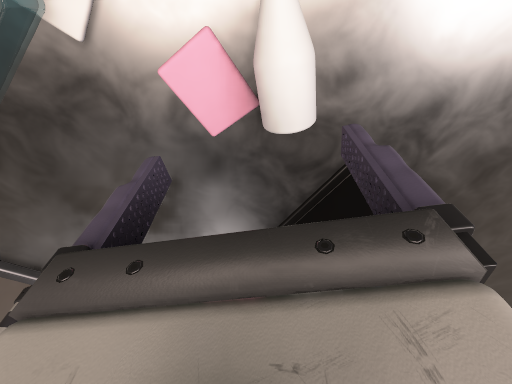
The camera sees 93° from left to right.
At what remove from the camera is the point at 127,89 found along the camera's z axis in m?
0.262

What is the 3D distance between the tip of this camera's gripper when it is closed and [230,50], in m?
0.152

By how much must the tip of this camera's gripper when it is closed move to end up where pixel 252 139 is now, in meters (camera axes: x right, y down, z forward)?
(-0.001, -0.043, 0.151)

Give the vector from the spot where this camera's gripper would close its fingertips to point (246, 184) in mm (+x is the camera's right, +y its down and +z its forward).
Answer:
(-10, 12, 193)

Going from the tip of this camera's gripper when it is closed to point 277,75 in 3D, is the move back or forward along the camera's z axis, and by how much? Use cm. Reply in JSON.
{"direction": "forward", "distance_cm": 5.2}

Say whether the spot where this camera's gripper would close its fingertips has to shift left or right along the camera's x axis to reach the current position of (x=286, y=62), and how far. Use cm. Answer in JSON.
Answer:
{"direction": "right", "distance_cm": 2.8}

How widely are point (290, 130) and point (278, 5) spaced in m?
0.097

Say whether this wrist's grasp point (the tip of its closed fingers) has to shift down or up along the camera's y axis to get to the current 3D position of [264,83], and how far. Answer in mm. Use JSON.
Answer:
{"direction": "up", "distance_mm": 73}

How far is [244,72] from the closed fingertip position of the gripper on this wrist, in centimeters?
14.7

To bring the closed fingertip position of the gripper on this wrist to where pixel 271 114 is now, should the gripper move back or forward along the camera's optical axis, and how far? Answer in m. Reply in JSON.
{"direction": "forward", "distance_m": 0.078}

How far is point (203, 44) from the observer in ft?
0.757

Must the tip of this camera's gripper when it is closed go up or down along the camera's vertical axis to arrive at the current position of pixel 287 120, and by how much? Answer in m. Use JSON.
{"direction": "up", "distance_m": 0.044}

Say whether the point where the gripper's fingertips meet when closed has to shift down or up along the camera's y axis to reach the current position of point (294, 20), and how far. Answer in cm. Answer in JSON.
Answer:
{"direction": "up", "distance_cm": 11.1}

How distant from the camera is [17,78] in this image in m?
0.252

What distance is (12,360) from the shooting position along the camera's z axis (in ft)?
0.164

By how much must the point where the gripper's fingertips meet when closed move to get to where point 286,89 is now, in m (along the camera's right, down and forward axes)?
(0.030, -0.066, 0.058)

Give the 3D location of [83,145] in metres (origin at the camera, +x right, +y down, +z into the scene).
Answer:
(-0.214, -0.058, 0.300)

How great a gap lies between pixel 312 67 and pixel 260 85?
47 millimetres

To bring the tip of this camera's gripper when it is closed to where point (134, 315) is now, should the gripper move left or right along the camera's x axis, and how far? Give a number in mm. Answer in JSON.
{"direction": "left", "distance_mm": 23}

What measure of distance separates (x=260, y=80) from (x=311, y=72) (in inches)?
1.77
